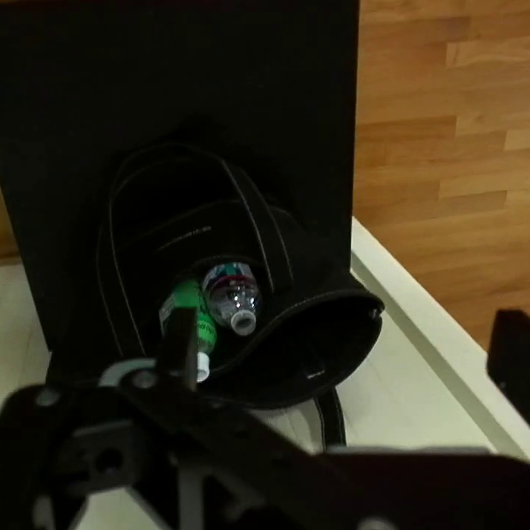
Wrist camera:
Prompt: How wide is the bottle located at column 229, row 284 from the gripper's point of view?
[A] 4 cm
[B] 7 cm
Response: [B] 7 cm

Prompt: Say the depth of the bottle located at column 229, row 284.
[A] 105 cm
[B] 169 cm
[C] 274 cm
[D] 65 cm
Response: [D] 65 cm

